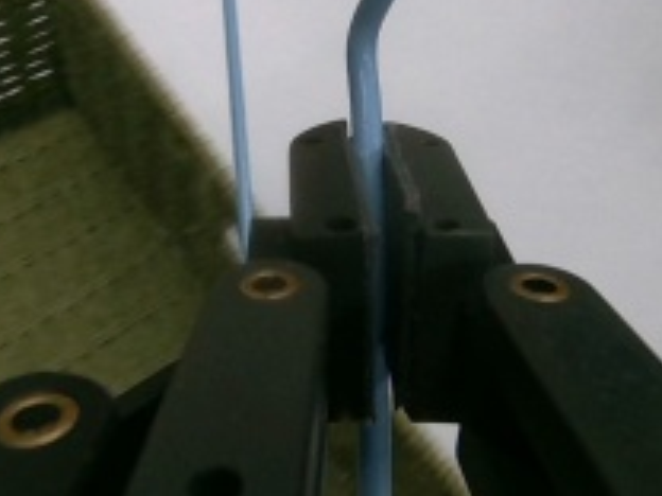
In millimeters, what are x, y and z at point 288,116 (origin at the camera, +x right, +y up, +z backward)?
(-25, 75, -391)

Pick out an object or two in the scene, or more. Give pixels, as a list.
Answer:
- thin blue wire hanger [370, 106]

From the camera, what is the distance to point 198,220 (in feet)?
0.950

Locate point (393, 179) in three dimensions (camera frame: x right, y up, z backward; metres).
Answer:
(0.009, 0.010, -0.102)

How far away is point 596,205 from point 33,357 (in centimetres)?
32.1

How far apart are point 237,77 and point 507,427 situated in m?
0.346

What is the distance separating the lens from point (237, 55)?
0.400 meters

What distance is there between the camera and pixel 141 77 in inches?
10.13

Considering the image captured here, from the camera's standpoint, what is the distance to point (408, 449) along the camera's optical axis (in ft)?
0.750

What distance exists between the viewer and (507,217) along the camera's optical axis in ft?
1.296

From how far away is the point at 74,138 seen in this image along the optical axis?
350 mm

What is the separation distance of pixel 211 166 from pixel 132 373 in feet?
0.371

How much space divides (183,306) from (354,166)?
23.5 cm

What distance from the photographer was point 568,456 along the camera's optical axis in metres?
0.057

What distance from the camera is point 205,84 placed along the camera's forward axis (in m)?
0.387

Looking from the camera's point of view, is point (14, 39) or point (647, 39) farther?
point (647, 39)

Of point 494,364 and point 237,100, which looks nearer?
point 494,364

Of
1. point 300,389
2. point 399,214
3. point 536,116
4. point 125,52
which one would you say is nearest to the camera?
point 300,389
